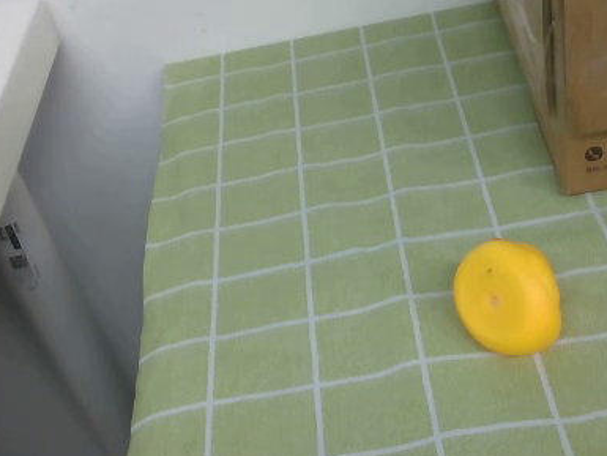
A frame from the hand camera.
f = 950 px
The duck at <508, 299> — depth? No need to be exact.
41 cm

Which object has the greater depth, pixel <24, 160> or pixel <3, 87>?
pixel <24, 160>

How far away from the viewer does pixel <325, 199> sit? No need to be exact.
54 cm

